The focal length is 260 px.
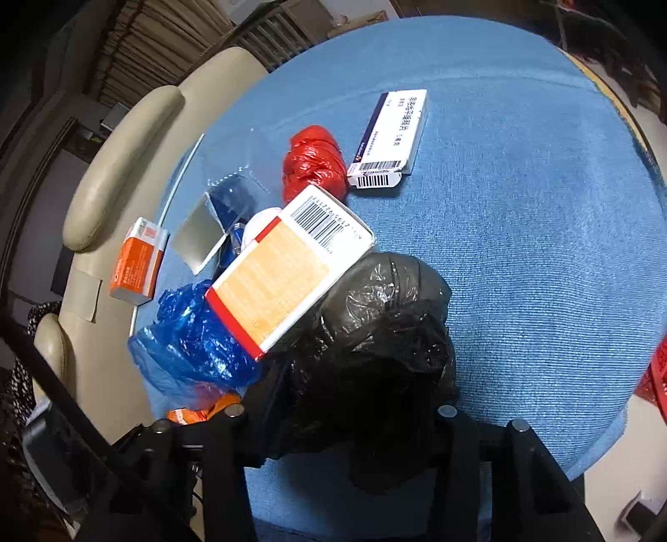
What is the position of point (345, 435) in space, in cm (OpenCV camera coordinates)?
(0.3, 6.4, 10.2)

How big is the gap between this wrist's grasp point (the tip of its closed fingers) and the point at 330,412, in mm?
36

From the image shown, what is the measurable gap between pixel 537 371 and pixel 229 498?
0.125 meters

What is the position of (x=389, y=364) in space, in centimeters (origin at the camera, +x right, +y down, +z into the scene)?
(1.8, 2.5, 8.6)

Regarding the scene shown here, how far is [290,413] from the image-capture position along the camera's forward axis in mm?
97

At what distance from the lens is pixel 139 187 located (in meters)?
0.463

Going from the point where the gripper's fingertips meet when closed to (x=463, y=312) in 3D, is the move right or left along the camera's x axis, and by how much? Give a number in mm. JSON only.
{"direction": "right", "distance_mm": 58}

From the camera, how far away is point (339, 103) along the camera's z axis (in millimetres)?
203

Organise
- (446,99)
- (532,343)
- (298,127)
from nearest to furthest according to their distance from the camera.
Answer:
(532,343), (446,99), (298,127)

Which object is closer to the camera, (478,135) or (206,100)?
(478,135)

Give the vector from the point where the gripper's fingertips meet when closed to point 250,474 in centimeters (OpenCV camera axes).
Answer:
(-6.3, 9.2, 1.0)

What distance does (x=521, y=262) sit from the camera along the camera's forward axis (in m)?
0.102

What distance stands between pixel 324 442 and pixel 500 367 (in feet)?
0.288

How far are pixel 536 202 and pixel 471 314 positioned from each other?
0.248 ft

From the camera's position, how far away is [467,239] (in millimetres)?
119

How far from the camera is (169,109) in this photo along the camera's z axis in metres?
0.453

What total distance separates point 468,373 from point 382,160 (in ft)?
0.429

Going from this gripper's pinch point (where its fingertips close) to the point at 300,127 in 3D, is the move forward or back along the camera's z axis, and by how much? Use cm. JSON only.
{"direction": "forward", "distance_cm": 8.8}

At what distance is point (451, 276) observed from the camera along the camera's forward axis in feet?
0.390

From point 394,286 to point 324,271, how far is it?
0.030 m

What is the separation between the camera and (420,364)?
3.51 inches

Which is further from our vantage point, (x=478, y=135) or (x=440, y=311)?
(x=478, y=135)

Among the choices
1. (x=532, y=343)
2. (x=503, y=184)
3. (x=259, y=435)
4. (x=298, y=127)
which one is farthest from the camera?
(x=298, y=127)

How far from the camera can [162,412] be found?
20.7cm

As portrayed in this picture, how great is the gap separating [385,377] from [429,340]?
2.2 cm

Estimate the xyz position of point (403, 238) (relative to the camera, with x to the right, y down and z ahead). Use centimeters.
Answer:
(3.6, -3.0, 13.6)
